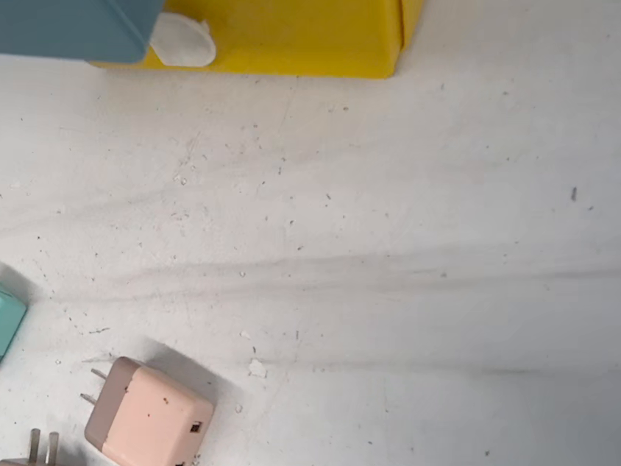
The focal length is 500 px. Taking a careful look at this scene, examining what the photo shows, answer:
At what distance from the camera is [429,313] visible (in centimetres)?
21.9

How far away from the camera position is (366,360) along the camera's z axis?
216mm

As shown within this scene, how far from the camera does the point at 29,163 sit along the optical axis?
0.988 ft

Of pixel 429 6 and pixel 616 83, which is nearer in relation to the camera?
pixel 616 83

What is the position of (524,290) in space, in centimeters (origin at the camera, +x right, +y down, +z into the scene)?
(7.2, 2.1, 21.6)

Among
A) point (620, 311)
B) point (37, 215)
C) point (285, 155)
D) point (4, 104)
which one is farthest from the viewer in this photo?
point (4, 104)

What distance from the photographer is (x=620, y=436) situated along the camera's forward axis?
7.67 inches

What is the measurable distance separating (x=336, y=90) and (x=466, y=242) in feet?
0.296

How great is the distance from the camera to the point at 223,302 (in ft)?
0.779

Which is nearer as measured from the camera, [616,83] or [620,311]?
[620,311]

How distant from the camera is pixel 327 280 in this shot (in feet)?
0.758

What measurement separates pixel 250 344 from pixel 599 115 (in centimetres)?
15.1

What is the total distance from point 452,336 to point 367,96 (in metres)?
0.108

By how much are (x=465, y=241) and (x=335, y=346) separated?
0.203 ft

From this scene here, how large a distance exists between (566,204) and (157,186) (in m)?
0.177

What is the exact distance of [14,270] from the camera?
276mm

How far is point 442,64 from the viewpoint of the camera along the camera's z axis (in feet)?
0.834

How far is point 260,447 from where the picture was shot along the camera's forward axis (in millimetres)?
211

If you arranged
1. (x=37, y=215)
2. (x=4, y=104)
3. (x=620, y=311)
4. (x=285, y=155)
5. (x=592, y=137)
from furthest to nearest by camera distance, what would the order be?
(x=4, y=104) > (x=37, y=215) > (x=285, y=155) > (x=592, y=137) > (x=620, y=311)

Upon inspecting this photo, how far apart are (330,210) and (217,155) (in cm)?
6.8

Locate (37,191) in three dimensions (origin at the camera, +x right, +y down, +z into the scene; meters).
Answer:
(-0.173, -0.028, 0.291)

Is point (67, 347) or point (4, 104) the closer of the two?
point (67, 347)

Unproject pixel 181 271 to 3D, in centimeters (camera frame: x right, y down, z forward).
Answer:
(-6.5, 1.8, 24.8)
